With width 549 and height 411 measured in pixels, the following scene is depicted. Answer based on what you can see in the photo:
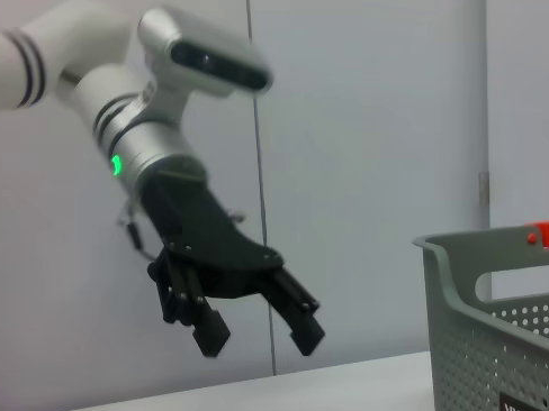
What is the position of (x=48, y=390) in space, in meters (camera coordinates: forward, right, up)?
(0.793, -0.259, -0.213)

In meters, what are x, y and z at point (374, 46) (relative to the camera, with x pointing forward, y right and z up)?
(0.850, 0.123, 0.197)

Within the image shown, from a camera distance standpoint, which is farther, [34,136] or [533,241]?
[34,136]

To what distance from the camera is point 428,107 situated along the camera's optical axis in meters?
0.87

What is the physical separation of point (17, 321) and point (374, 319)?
435 millimetres

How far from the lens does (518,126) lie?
81.2 cm

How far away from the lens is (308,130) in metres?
0.85

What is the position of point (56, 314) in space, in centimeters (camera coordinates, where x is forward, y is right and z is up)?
(79.0, -24.9, -12.6)

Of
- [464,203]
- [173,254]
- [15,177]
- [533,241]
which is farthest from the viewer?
[464,203]

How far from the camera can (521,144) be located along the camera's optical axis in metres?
0.81

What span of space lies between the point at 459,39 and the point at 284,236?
33.5 cm

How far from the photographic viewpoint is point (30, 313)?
782 millimetres

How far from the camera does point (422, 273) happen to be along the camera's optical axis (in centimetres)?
89.7

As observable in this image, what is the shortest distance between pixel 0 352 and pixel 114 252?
165 mm

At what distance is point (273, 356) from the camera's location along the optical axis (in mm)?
866

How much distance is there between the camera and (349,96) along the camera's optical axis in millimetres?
852

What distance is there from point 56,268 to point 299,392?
0.31 meters

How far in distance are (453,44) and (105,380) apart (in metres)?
0.60

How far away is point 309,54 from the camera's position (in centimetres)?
83.4

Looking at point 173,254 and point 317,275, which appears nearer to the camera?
point 173,254

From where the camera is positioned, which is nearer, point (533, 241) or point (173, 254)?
point (173, 254)

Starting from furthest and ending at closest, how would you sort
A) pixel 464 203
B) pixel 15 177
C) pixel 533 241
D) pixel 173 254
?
pixel 464 203
pixel 15 177
pixel 533 241
pixel 173 254

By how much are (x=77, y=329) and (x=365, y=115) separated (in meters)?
0.43
